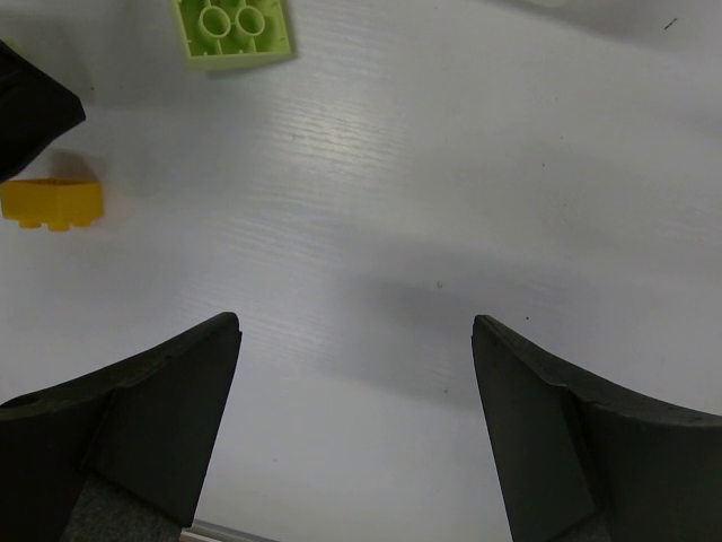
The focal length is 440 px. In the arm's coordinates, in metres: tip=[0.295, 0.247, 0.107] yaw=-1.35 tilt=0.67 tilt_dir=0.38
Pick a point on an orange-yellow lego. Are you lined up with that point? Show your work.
Orange-yellow lego: at (61, 203)
Where the gripper would land if lowered straight down: (381, 268)
Error right in the image ≈ -0.157 m
Error up in the image ≈ 0.035 m
Image right, in the arm's axes = (cos(yaw), sin(yaw)) = (cos(-1.35), sin(-1.35)) = (0.219, -0.976)
Image up, in the arm's axes = (-sin(yaw), cos(yaw)) = (0.976, 0.219)
Move = error right · image right + error up · image up = -0.157 · (0.219, -0.976) + 0.035 · (0.976, 0.219) = (0.000, 0.161) m
Target = tip + move = (0.295, 0.247) + (0.000, 0.161) = (0.295, 0.408) m
Length of the move = √(0.000² + 0.161²) = 0.161 m
Lined up (within 0.02 m)? 0.161 ≥ 0.02, so no
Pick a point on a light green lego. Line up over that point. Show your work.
Light green lego: at (229, 34)
Where the gripper would land if lowered straight down: (381, 268)
Error right in the image ≈ -0.069 m
Error up in the image ≈ 0.113 m
Image right, in the arm's axes = (cos(yaw), sin(yaw)) = (cos(-1.35), sin(-1.35)) = (0.219, -0.976)
Image up, in the arm's axes = (-sin(yaw), cos(yaw)) = (0.976, 0.219)
Move = error right · image right + error up · image up = -0.069 · (0.219, -0.976) + 0.113 · (0.976, 0.219) = (0.095, 0.092) m
Target = tip + move = (0.295, 0.247) + (0.095, 0.092) = (0.390, 0.339) m
Length of the move = √(0.095² + 0.092²) = 0.132 m
Already lined up (within 0.02 m)? 0.132 ≥ 0.02, so no
